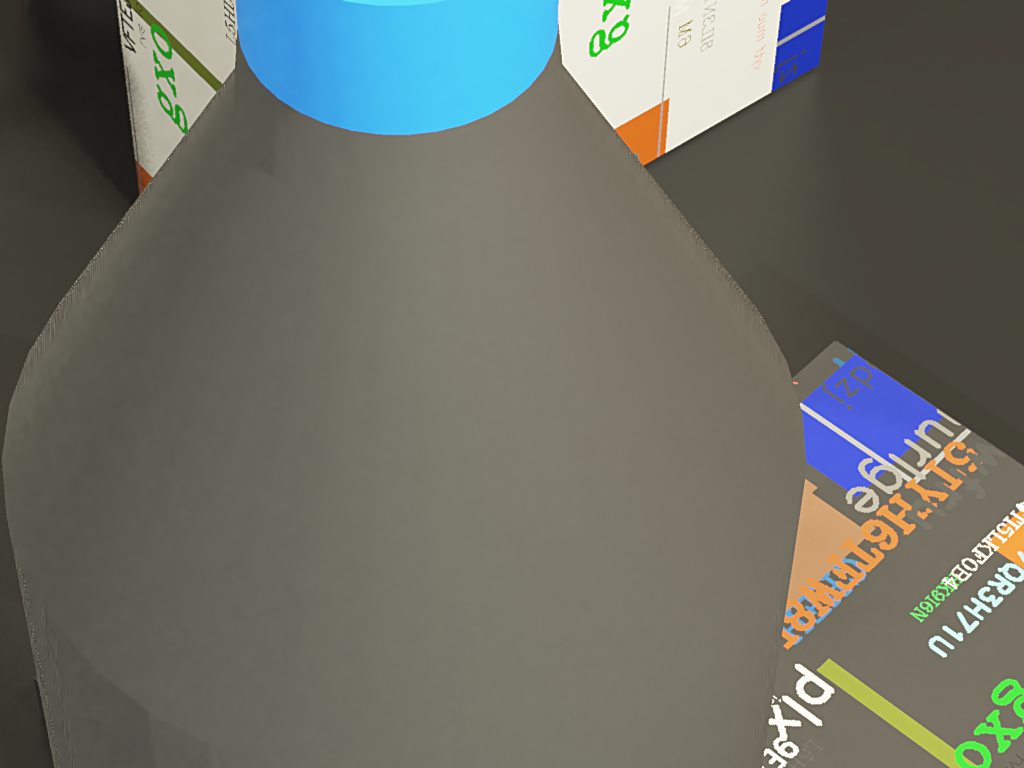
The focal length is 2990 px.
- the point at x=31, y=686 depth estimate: 0.584 metres
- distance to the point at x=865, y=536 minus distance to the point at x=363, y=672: 0.279 metres
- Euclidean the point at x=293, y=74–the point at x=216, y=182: 0.022 metres
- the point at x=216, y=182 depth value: 0.287 metres
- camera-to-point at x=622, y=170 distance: 0.298 metres
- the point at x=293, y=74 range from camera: 0.269 metres
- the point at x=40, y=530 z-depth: 0.314 metres
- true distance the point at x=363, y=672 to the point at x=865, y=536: 0.290 metres
